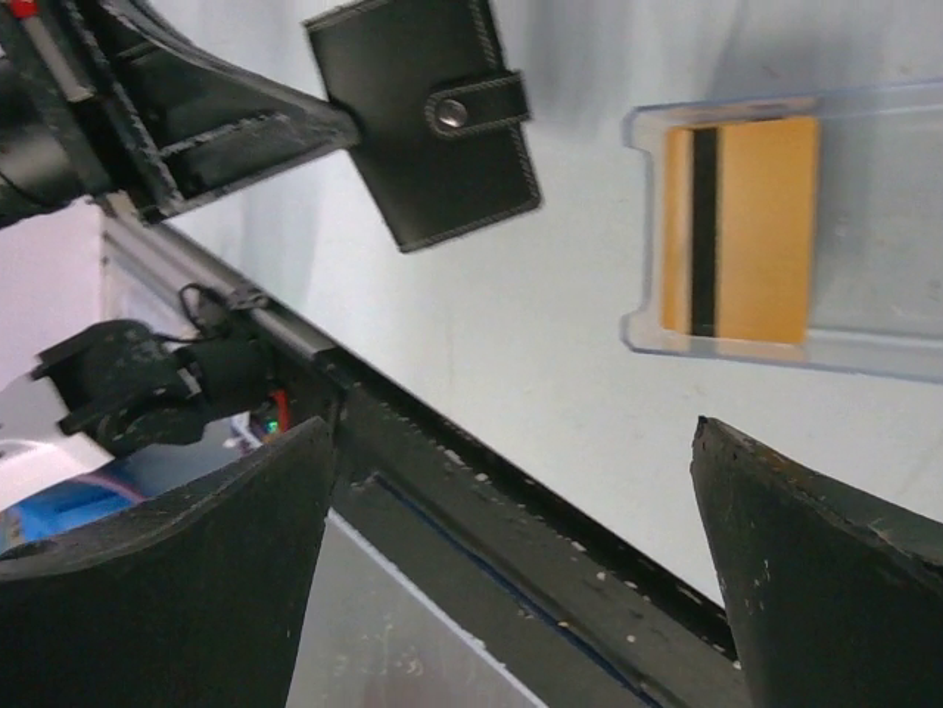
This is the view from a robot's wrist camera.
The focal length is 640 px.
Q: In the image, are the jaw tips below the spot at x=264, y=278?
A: Yep.
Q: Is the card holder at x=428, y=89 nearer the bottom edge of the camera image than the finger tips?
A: Nope.
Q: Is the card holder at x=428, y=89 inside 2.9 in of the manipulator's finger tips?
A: nope
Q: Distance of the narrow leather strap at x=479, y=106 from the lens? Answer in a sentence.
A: The distance from the camera to the narrow leather strap at x=479, y=106 is 10.8 in.
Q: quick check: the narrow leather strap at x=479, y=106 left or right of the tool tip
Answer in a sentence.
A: The side of the gripper that the narrow leather strap at x=479, y=106 is on is the left.
